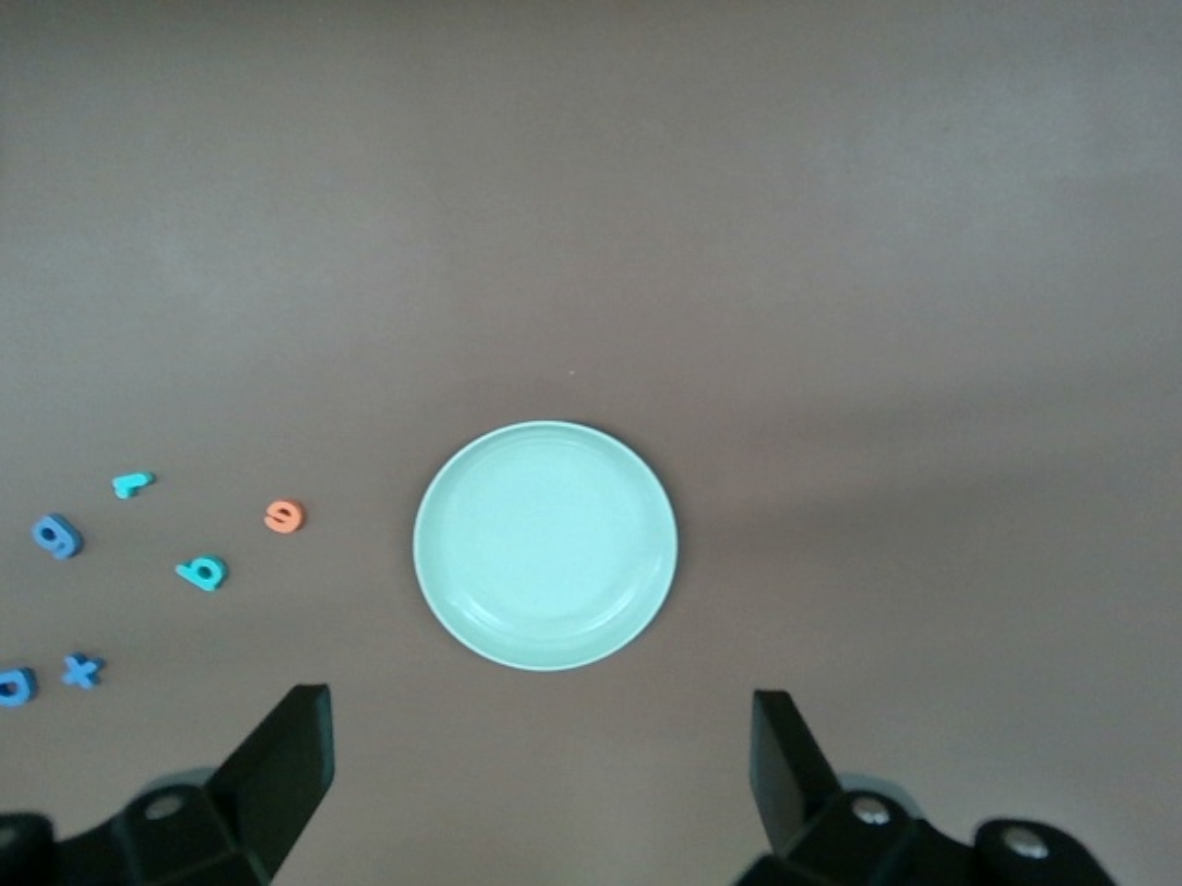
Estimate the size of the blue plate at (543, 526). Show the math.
True size: about 19.9 cm
Edges: (414, 545), (676, 545)
Size in pixels = 676 - 414 = 262 px
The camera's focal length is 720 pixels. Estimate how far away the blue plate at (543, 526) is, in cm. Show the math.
Distance = focal length * true size / size in pixels = 720 * 19.9 / 262 = 54.7 cm
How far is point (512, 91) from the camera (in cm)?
50.1
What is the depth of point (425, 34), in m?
0.493
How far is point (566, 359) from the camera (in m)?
0.538
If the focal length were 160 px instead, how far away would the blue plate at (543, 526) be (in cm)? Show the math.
Distance = focal length * true size / size in pixels = 160 * 19.9 / 262 = 12.2 cm
